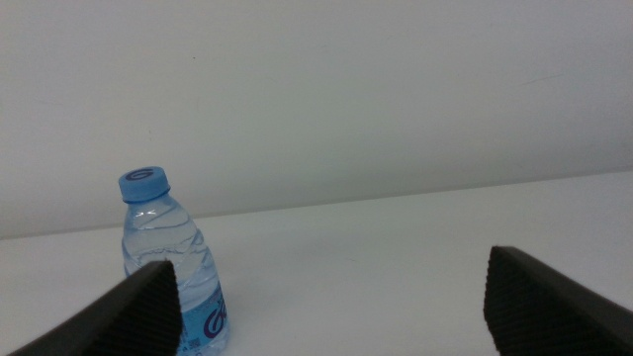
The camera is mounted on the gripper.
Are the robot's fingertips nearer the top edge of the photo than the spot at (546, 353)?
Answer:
Yes.
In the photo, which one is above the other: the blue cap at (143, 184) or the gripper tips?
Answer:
The blue cap at (143, 184) appears above the gripper tips in the photo.
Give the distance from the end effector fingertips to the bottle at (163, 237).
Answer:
I estimate 236 millimetres.
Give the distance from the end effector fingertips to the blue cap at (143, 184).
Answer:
I estimate 244 millimetres.
